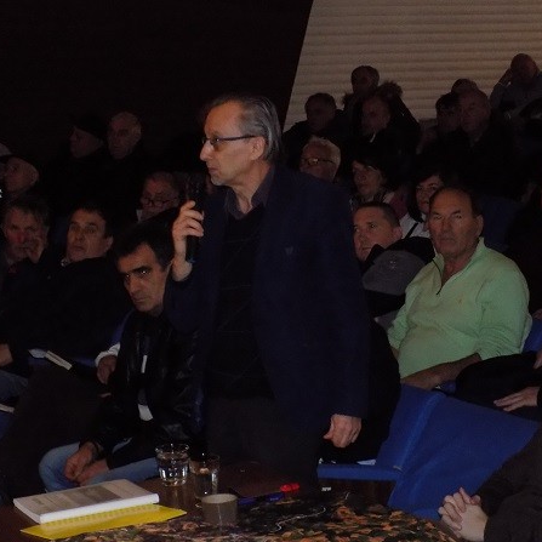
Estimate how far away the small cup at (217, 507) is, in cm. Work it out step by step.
Edge pixels: (201, 507), (238, 507)
Actual span ≈ 8.0 cm
Apparent span = 238 − 201 = 37 px
Focal length ≈ 1630 px
Distance = focal length × actual span ÷ apparent span = 1630 × 8.0 ÷ 37 = 352.4 cm
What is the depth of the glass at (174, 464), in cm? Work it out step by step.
Edge pixels: (172, 443), (172, 486)
Actual span ≈ 10.1 cm
Apparent span = 486 − 443 = 43 px
Distance = focal length × actual span ÷ apparent span = 1630 × 10.1 ÷ 43 = 382.9 cm
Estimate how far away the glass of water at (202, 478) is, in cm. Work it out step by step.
Edge pixels: (202, 452), (202, 497)
Actual span ≈ 10.4 cm
Apparent span = 497 − 452 = 45 px
Distance = focal length × actual span ÷ apparent span = 1630 × 10.4 ÷ 45 = 376.7 cm
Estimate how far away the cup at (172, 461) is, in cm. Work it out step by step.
Edge pixels: (172, 442), (172, 486)
Actual span ≈ 10.2 cm
Apparent span = 486 − 442 = 44 px
Distance = focal length × actual span ÷ apparent span = 1630 × 10.2 ÷ 44 = 377.9 cm
